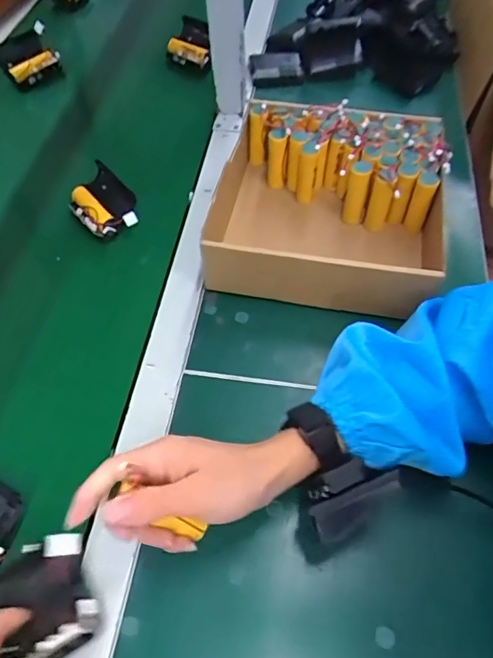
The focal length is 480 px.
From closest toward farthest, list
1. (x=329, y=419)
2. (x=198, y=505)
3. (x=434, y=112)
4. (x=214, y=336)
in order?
(x=198, y=505), (x=329, y=419), (x=214, y=336), (x=434, y=112)

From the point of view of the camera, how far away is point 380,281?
0.443 metres

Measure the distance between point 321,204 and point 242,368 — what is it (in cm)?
23.4

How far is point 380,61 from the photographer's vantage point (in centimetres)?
68.9

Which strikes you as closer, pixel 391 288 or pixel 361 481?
pixel 361 481

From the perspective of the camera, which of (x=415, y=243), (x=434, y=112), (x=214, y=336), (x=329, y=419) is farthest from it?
(x=434, y=112)

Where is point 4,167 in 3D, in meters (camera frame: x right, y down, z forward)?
(-0.399, -0.266, 0.795)

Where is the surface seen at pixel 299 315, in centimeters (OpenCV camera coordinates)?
(5.4, -1.4, 49.4)

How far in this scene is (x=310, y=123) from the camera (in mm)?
552

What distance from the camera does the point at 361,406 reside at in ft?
1.148

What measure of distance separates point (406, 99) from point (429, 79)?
4.0 centimetres

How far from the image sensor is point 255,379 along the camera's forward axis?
1.508 feet

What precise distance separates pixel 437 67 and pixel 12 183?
2.266 feet

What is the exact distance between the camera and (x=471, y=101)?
700 mm

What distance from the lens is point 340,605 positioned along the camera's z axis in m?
0.392

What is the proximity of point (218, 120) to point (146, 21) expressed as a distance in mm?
602

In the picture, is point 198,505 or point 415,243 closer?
point 198,505

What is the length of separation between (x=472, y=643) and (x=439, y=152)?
0.451 metres

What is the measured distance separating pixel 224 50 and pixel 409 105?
27.8cm

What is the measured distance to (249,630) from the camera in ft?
1.226

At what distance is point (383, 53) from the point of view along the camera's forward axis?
0.689m

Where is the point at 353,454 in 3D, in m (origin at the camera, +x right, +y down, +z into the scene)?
(0.079, 0.092, 0.355)

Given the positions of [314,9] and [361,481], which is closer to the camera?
[361,481]
